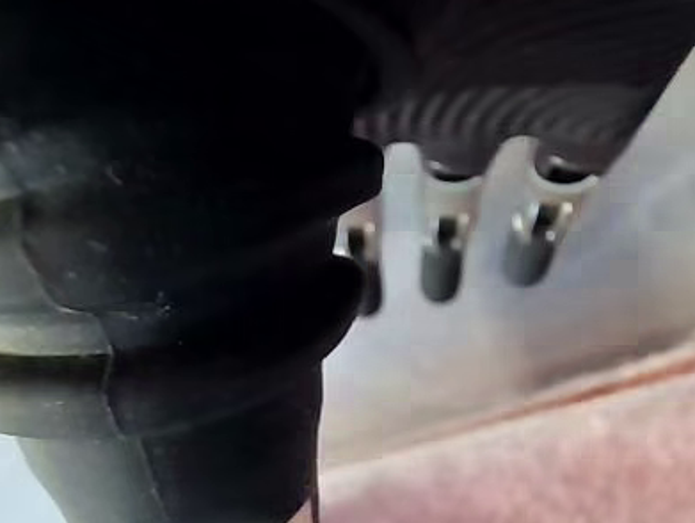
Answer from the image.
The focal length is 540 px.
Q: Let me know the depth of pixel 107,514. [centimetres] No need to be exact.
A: Around 7 cm
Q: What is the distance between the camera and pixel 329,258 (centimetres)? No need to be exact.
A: Around 7 cm
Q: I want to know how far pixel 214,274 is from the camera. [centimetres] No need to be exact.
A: Around 6 cm
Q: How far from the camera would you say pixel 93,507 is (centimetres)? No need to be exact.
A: Around 7 cm
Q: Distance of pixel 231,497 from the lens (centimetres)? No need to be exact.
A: Around 7 cm
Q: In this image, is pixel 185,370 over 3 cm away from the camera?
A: Yes
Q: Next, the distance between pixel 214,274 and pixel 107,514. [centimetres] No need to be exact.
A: Around 4 cm
